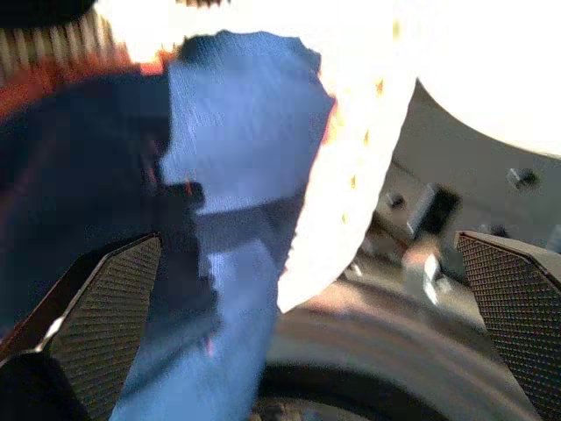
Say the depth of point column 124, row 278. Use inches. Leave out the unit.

3.3

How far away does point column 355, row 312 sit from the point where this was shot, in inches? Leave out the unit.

7.5

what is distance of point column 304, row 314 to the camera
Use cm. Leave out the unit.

19.8

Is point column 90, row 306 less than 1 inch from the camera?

no

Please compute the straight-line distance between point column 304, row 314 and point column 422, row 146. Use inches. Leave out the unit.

4.5

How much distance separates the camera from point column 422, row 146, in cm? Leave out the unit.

18.1

